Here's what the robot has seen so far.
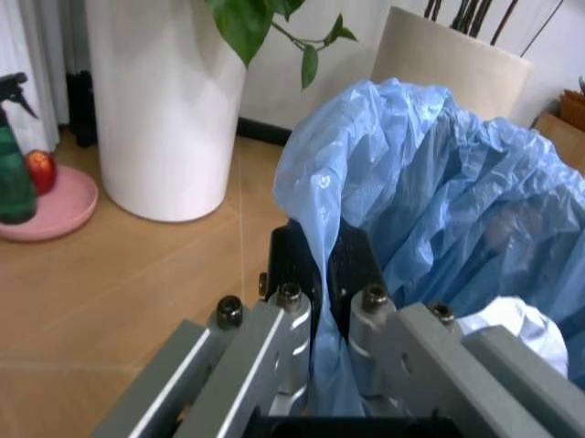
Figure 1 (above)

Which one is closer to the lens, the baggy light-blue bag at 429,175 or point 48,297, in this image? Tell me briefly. That's the baggy light-blue bag at 429,175.
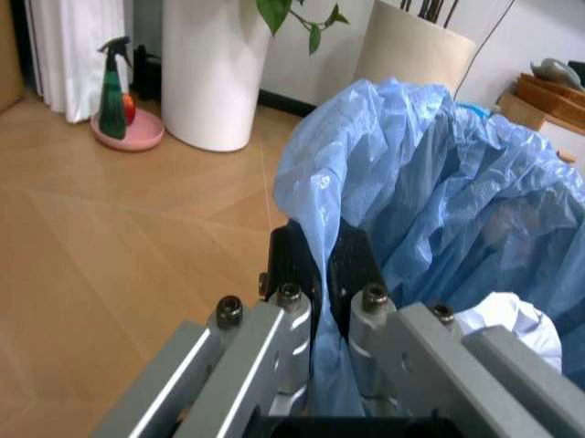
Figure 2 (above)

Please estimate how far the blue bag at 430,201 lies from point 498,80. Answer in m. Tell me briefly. Estimated: 1.957m.
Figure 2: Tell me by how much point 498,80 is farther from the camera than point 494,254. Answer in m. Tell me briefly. 1.496m behind.
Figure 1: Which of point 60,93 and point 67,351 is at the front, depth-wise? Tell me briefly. Point 67,351 is closer.
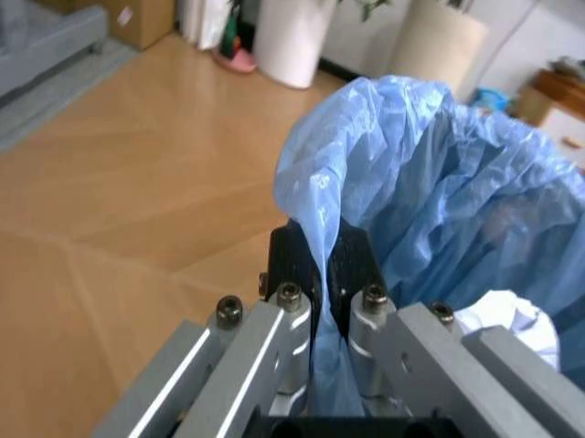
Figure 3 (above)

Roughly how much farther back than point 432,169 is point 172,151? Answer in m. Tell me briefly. About 0.654m further away.
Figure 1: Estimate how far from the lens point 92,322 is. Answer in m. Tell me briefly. It's 0.549m away.
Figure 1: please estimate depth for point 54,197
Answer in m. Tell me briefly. That's 0.687m.
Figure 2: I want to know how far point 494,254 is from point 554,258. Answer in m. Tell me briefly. Around 0.030m.
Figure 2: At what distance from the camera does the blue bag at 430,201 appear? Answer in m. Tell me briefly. It's 0.192m away.
